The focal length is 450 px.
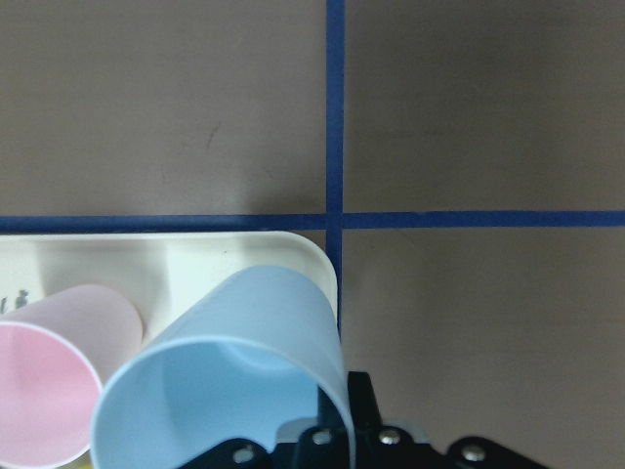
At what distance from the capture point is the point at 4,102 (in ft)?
0.834

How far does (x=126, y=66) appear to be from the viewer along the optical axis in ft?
0.824

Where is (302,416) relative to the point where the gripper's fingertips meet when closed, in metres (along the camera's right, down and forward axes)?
(-0.017, 0.013, 0.016)

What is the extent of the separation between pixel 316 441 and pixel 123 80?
224mm

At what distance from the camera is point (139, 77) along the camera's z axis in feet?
0.829

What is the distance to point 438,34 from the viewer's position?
0.251m

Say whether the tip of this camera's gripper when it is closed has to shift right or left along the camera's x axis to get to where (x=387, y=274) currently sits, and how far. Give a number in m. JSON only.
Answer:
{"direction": "right", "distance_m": 0.033}

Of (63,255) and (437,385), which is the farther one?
(437,385)

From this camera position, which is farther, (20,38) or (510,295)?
(510,295)

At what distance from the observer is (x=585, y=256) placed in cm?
28.3

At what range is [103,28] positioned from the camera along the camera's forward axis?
246 millimetres

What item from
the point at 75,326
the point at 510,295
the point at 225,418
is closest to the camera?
the point at 225,418

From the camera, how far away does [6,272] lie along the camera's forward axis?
275 millimetres

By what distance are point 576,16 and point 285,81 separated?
16.6 cm

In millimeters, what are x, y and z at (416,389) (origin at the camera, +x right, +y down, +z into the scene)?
(68, 102, 301)

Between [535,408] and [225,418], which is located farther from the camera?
[535,408]

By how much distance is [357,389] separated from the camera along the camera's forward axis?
14.4 centimetres

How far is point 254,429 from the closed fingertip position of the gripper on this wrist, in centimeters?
4.2

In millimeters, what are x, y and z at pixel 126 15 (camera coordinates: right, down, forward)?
(-102, -120, 245)

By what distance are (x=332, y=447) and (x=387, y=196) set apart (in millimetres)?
183

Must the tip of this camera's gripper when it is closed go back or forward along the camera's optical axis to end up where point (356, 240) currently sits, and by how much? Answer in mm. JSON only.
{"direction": "forward", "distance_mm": 117}

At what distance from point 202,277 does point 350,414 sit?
0.171 metres

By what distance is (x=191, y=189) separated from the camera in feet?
0.879

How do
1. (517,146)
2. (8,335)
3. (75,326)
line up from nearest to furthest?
1. (75,326)
2. (8,335)
3. (517,146)

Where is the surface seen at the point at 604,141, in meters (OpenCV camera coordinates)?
(0.171, -0.056, 0.267)

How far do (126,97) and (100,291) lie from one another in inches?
4.46

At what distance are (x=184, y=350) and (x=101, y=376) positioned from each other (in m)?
0.056
